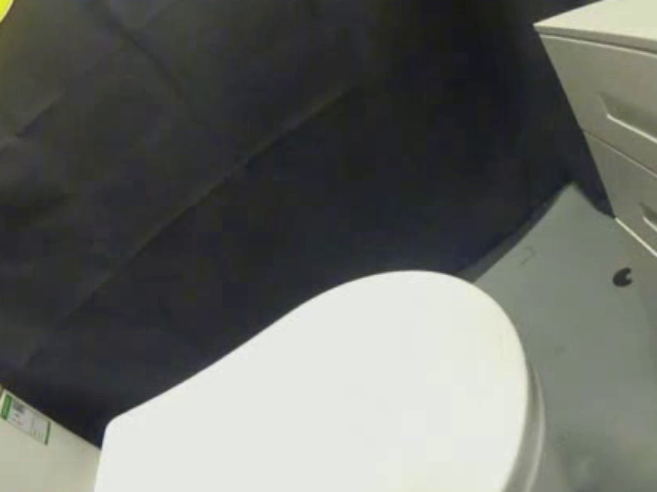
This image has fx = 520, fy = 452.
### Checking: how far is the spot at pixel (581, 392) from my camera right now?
73.1 centimeters

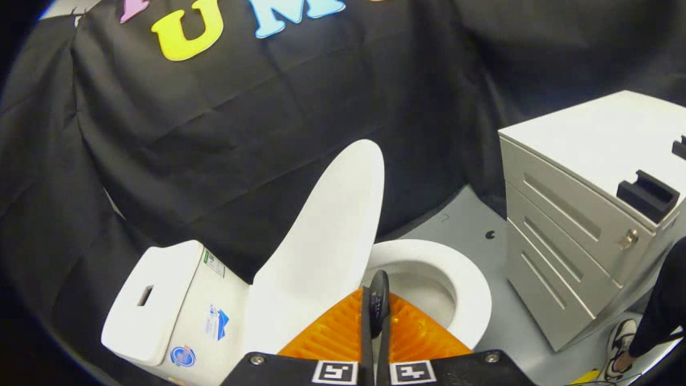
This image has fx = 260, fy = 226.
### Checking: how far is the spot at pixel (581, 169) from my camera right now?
25.4 centimeters

